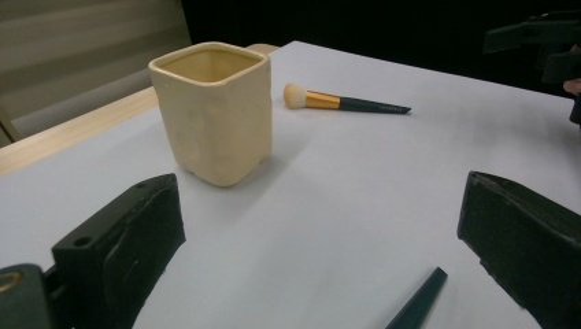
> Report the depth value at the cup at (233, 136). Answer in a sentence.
The cup at (233, 136) sits about 24.9 cm away.
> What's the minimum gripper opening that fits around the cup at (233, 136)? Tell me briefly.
About 9.8 cm, judging by the image.
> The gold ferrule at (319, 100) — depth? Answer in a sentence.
I'd estimate 40.3 cm.
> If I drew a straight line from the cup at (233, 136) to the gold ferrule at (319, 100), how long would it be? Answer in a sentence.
I get 18.8 cm.
